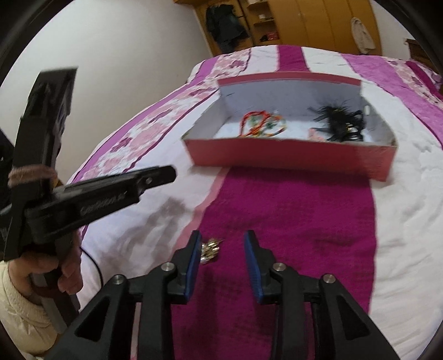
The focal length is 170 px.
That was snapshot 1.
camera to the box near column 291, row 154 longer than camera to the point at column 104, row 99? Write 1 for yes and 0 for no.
0
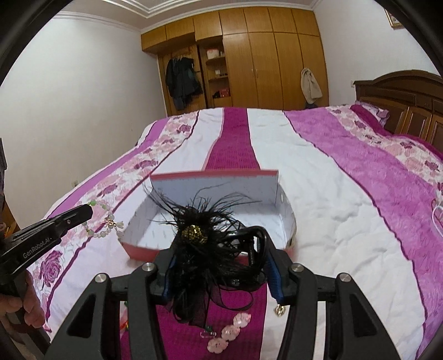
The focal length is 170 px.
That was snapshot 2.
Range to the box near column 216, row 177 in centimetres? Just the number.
33.2
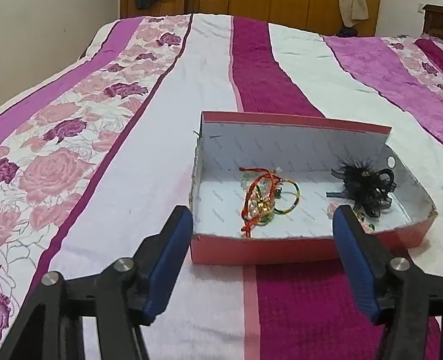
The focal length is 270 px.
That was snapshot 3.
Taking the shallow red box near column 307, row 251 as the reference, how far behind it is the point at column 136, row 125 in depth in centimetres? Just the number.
22.8
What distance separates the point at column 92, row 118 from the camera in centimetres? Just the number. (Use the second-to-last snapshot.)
138.2
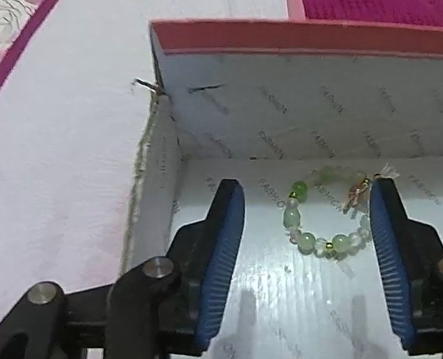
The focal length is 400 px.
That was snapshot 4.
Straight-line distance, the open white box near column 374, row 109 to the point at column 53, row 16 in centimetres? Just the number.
25.2
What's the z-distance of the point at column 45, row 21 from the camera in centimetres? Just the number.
27.5
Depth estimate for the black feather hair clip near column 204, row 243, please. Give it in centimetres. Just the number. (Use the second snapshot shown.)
9.8
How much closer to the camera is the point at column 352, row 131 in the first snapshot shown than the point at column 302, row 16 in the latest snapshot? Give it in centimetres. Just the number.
9.5
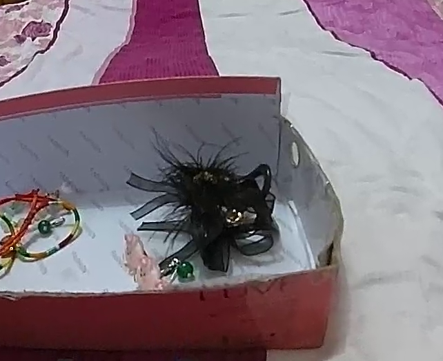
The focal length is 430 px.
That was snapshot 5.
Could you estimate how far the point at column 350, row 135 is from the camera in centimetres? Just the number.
38.8
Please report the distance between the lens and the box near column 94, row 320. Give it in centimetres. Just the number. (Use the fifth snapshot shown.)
17.4
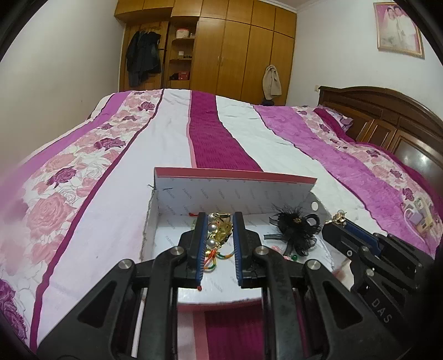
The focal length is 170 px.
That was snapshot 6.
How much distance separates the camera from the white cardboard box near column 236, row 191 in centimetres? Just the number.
26.3
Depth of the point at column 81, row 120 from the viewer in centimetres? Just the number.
157.4
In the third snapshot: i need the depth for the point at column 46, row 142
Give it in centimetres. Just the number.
40.3
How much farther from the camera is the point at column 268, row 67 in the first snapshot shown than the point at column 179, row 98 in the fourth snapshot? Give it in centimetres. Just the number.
57.2
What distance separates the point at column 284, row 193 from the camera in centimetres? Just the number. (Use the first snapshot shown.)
16.5
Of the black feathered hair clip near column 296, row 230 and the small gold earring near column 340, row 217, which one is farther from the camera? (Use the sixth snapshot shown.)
black feathered hair clip
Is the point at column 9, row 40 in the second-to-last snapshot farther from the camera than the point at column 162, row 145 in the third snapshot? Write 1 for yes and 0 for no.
1
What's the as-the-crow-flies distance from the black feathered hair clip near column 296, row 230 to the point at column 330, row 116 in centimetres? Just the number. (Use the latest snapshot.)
152.0
